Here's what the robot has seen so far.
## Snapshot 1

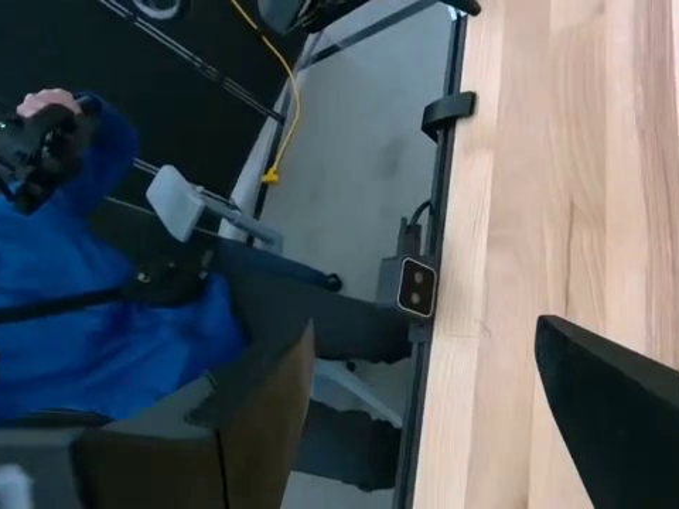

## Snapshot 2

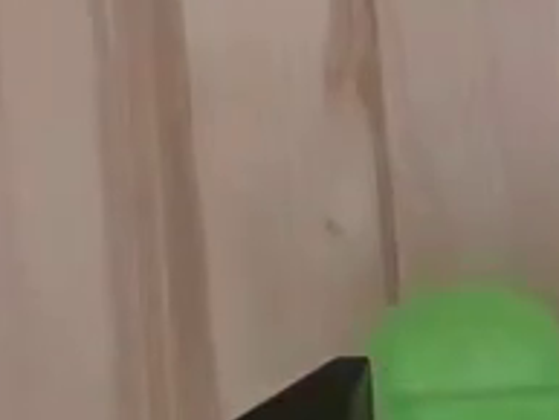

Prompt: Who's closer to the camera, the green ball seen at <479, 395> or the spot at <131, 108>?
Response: The green ball seen at <479, 395>

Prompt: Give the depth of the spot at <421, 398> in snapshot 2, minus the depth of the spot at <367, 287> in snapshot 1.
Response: -1374 millimeters

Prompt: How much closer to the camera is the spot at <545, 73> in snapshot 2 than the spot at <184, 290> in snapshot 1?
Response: 674 millimeters

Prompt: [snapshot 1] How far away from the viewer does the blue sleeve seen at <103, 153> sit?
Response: 831 millimeters

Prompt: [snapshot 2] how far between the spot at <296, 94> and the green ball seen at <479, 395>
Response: 89 millimeters

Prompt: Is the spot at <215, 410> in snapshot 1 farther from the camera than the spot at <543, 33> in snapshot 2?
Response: No

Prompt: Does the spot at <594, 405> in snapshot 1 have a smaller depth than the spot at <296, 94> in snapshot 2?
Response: Yes

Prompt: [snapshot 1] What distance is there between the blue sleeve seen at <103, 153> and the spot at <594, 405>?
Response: 902 millimeters

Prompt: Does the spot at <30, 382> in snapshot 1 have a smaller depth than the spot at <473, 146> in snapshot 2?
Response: No

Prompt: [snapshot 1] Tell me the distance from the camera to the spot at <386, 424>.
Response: 863 millimeters

